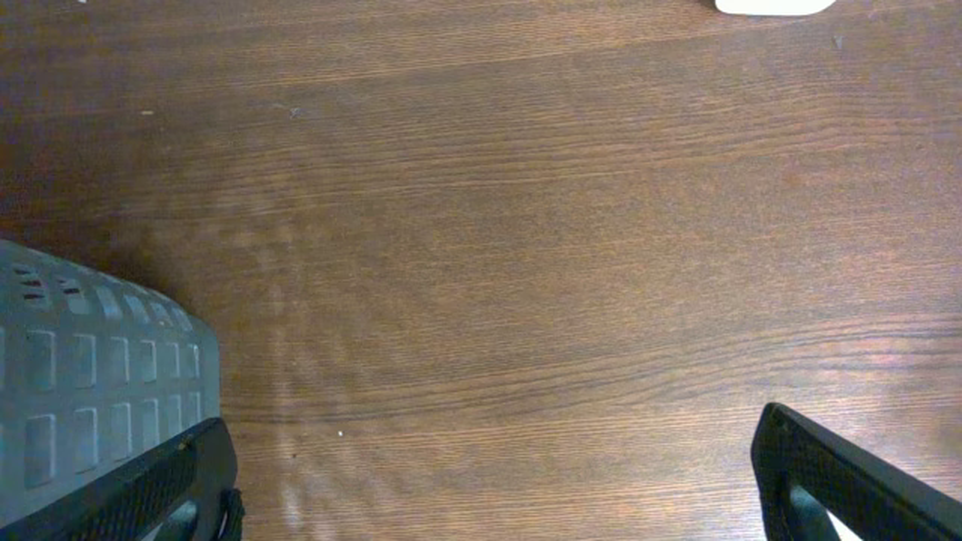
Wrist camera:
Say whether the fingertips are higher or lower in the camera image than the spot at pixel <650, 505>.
The fingertips are higher in the camera image.
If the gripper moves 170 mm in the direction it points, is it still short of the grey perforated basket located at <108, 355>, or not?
No
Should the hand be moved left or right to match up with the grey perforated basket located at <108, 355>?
Left, judging by the image.
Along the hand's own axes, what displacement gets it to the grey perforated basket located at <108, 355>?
The gripper should go 185 mm left, 71 mm down and 126 mm forward.
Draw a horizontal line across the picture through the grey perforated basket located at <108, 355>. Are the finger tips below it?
Yes.
